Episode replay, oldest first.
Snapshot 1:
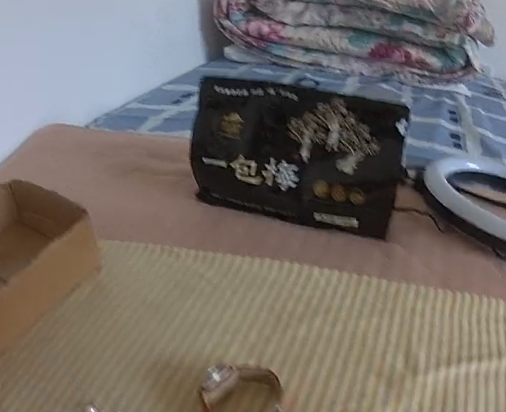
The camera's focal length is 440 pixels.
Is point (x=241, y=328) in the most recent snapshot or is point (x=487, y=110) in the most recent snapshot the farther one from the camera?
point (x=487, y=110) in the most recent snapshot
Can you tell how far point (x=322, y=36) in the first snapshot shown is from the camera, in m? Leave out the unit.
1.134
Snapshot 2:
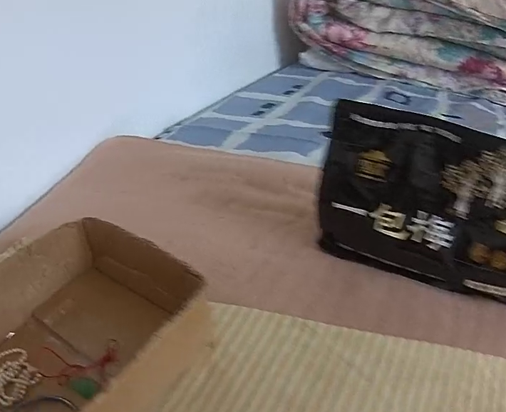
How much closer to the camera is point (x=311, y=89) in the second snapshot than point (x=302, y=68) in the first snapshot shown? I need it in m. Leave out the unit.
0.187
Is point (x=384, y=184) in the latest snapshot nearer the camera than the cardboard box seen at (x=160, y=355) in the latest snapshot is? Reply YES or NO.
NO
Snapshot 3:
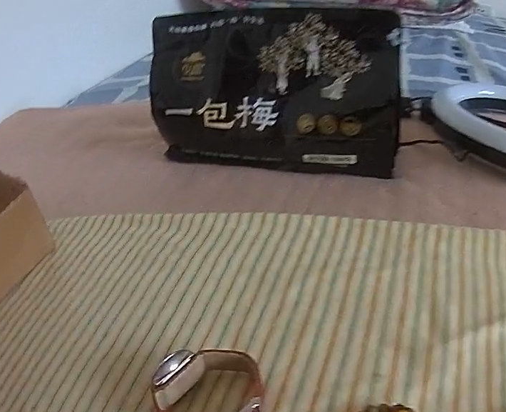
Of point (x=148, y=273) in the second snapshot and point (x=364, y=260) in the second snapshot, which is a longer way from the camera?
point (x=364, y=260) in the second snapshot
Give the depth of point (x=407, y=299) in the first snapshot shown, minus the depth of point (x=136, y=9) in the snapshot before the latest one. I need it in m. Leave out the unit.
-0.289
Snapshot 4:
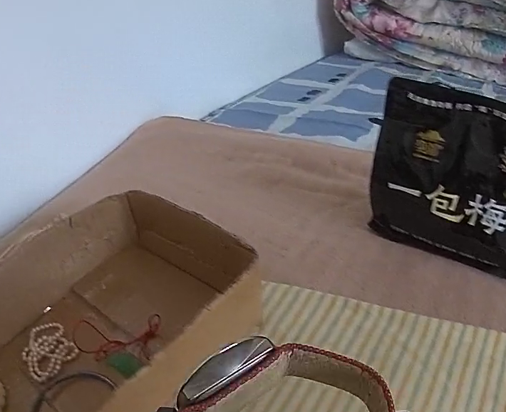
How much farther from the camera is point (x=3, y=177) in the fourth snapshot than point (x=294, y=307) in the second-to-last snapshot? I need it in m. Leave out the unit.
0.215
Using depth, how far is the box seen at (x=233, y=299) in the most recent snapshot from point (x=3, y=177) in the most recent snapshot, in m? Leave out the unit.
0.375
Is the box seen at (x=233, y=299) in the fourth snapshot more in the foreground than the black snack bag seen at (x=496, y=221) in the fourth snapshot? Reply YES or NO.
YES
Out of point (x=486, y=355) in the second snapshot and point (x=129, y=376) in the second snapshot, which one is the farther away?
point (x=486, y=355) in the second snapshot
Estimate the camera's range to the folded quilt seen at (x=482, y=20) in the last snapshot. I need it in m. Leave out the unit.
0.899
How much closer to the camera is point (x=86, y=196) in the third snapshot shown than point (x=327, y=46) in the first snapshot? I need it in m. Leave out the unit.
0.713
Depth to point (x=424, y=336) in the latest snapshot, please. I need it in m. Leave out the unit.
0.299
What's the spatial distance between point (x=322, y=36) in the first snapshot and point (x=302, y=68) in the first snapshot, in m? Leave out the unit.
0.108
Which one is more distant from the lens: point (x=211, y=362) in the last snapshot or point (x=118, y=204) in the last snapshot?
point (x=118, y=204) in the last snapshot
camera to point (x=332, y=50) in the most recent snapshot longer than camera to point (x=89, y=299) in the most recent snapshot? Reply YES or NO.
YES
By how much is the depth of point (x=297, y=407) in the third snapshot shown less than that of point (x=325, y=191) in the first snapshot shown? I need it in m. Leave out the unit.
0.258
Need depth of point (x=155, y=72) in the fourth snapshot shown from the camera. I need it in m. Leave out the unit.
0.670
